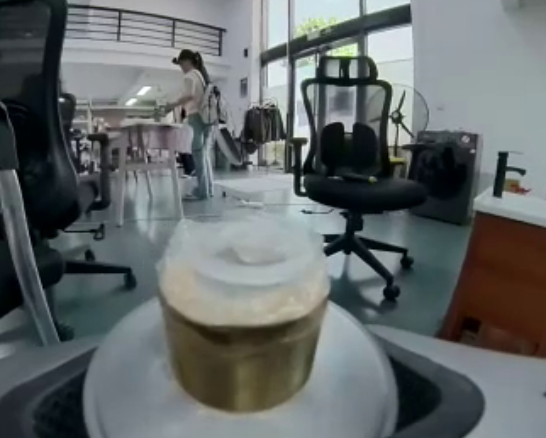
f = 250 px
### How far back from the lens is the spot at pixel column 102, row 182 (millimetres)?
776 mm

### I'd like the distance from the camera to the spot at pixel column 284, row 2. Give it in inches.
167.1 in

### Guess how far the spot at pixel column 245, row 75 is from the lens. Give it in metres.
5.047 m

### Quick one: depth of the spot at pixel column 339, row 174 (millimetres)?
1389 mm

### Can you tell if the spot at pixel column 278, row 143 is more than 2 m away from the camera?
yep

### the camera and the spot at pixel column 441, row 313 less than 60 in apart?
yep

